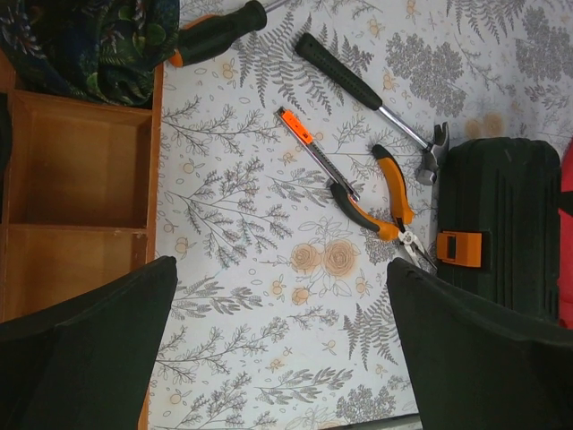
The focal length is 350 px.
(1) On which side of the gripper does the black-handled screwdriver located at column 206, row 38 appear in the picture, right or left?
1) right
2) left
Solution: 2) left
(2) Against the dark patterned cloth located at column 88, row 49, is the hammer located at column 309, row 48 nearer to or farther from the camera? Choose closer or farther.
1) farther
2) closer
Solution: 1) farther
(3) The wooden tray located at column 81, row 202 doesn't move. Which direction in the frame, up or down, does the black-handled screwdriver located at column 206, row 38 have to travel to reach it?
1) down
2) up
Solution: 1) down
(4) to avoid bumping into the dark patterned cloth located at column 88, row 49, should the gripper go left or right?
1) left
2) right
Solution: 2) right
